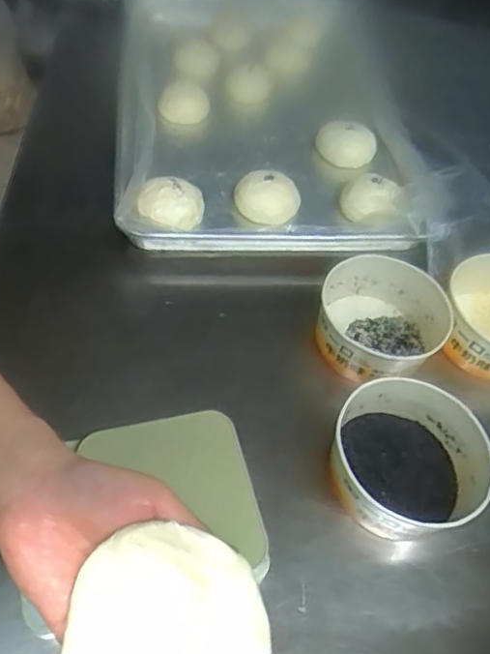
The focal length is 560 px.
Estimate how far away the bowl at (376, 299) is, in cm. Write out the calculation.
Edges: (317, 318), (453, 318)
Actual size ≈ 14.6 cm
Size in pixels = 453 - 317 = 136 px
Distance from the camera = focal length * actual size / size in pixels = 560 * 14.6 / 136 = 60.1 cm
